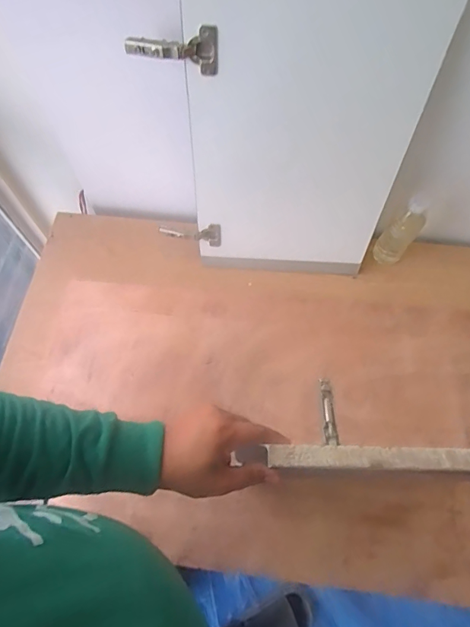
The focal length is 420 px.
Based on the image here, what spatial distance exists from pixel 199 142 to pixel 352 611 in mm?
1222

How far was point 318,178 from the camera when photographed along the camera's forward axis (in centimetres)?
71.4

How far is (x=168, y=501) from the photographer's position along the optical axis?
69.8 centimetres

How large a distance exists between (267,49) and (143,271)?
0.492 meters

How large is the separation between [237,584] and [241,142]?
46.37 inches

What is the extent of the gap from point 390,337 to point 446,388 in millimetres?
124

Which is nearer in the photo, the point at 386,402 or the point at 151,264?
the point at 386,402

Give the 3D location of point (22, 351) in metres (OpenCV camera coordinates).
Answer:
(-0.418, 0.070, 0.805)

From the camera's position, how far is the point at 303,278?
0.849 metres

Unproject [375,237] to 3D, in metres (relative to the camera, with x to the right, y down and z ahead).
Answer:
(0.286, -0.162, 0.861)

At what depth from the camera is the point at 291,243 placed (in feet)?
2.660

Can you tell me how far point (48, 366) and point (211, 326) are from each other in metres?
0.324

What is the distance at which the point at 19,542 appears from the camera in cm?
27.1

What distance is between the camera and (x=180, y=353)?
0.813 meters

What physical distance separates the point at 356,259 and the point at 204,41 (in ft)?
1.653

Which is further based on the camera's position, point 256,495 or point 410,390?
point 410,390

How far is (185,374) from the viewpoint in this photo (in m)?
0.806

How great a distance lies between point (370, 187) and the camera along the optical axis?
0.715 metres

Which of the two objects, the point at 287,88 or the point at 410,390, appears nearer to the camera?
the point at 287,88

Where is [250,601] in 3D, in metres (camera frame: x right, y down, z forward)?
(0.035, 0.761, 1.235)

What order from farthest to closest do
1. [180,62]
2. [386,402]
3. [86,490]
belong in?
[386,402] > [180,62] > [86,490]

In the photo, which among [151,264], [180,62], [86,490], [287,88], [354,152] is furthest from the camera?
[151,264]

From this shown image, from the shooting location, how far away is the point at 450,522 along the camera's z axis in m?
0.711
